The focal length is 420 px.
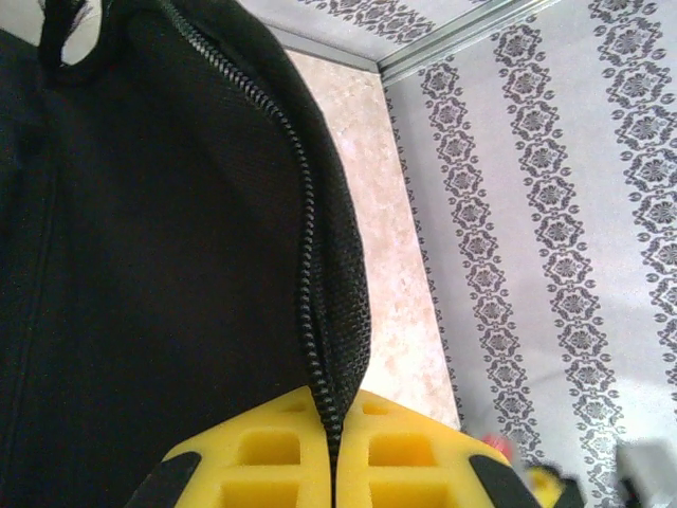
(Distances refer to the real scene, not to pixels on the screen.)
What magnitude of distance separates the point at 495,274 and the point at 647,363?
252mm

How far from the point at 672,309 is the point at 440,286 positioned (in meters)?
0.35

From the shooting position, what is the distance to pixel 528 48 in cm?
63.6

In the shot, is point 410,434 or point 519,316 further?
point 519,316

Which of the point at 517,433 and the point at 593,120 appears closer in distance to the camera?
the point at 593,120

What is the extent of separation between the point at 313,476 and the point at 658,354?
73.4cm

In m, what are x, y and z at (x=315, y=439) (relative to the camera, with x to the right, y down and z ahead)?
(-0.003, 0.030, 0.068)

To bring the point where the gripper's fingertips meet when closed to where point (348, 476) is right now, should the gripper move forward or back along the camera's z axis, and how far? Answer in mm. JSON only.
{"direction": "back", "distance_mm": 35}

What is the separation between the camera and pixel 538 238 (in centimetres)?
67.7

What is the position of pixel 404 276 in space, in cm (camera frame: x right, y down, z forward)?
(11.8, 3.1, 67.3)

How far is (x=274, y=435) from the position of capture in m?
0.07

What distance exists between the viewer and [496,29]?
25.79 inches

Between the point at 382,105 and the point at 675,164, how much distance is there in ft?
1.40

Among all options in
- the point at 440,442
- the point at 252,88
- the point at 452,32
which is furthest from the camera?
the point at 452,32

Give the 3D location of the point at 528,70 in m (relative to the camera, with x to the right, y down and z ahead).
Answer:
(0.307, -0.291, 0.642)

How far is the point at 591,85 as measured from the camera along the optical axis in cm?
59.5

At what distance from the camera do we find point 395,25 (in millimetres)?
640

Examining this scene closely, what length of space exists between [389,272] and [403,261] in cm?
4.8

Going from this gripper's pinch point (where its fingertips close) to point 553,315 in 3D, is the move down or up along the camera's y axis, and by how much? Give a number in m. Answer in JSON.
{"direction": "down", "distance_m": 0.062}

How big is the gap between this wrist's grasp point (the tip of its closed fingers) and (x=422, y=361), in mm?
615

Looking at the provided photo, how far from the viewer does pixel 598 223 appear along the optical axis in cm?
62.0

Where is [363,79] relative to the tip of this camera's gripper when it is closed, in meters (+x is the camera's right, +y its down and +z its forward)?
(0.051, -0.322, 0.578)

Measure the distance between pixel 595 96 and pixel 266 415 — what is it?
27.63 inches

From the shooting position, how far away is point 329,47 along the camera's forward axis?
2.059 feet

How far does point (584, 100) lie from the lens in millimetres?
604

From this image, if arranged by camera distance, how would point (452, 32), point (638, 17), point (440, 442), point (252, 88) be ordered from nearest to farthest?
point (440, 442) → point (252, 88) → point (638, 17) → point (452, 32)

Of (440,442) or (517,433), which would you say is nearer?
(440,442)
